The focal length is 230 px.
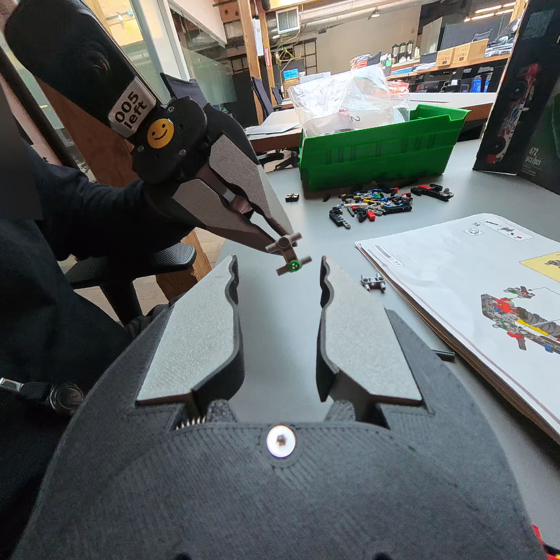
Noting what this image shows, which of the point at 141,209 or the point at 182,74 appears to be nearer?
the point at 141,209

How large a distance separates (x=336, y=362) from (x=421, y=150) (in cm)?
51.7

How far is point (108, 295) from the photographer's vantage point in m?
0.443

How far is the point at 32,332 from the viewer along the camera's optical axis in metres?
0.217

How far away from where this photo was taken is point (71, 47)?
12.1 centimetres

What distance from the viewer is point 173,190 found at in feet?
0.610

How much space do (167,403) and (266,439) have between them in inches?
1.12

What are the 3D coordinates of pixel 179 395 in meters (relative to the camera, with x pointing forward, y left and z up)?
(0.062, 0.027, -0.031)

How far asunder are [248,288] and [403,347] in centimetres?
22.3

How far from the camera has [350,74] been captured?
20.19 inches

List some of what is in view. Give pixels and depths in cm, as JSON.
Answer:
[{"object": "green bin", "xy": [379, 157], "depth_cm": 45.0}, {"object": "open manual", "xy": [472, 290], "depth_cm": 22.1}, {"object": "small grey connector", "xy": [373, 281], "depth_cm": 25.1}]

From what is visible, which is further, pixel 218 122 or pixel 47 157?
pixel 47 157

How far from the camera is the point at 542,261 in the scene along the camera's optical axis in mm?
241

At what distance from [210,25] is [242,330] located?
23.924 ft

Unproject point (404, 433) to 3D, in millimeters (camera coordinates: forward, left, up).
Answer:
(55, -29, -36)

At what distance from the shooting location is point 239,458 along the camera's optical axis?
4.7 cm

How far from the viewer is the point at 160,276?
102.2 cm

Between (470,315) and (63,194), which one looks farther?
(63,194)
